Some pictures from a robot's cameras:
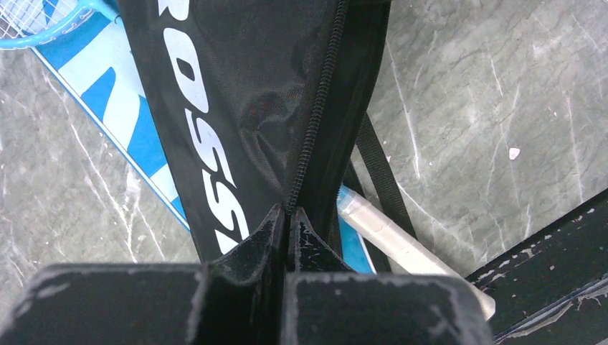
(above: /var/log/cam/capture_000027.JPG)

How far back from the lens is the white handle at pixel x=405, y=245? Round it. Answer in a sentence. Along the camera's viewing axis, the white handle at pixel x=405, y=245 is 10 inches out.
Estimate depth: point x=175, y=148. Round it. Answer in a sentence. Judging by eye, point x=175, y=148 is 10 inches from the camera.
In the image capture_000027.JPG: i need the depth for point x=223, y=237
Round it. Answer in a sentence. The estimated depth of point x=223, y=237 from the camera is 10 inches.
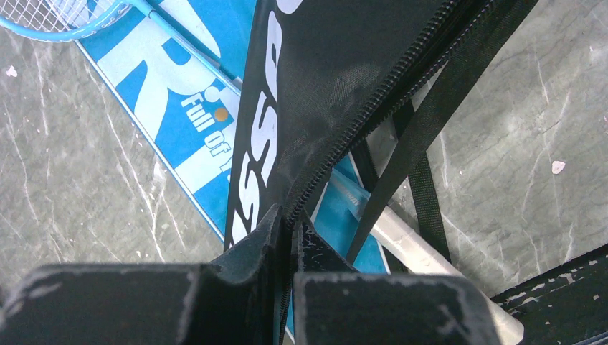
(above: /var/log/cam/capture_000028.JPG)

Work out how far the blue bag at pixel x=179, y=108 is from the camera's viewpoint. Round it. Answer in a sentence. The depth of the blue bag at pixel x=179, y=108 is 10 inches.
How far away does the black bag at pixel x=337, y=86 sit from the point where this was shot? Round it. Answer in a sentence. The black bag at pixel x=337, y=86 is at a depth of 5 inches.
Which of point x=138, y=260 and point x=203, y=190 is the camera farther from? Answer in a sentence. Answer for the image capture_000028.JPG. Between point x=138, y=260 and point x=203, y=190, the one lying at greater depth is point x=138, y=260.
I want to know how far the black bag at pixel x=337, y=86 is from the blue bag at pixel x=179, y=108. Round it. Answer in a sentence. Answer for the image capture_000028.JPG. The direct distance between the black bag at pixel x=337, y=86 and the blue bag at pixel x=179, y=108 works out to 7 inches.
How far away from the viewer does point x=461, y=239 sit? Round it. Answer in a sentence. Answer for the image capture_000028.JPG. Point x=461, y=239 is at a depth of 10 inches.
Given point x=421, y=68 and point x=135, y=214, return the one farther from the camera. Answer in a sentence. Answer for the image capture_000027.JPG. Ranking point x=421, y=68 and point x=135, y=214 by depth, the farther comes out as point x=135, y=214.
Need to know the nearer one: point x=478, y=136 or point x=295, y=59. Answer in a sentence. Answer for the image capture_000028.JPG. Between point x=478, y=136 and point x=295, y=59, the one that comes first in depth is point x=295, y=59.
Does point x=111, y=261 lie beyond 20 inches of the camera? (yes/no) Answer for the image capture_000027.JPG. no
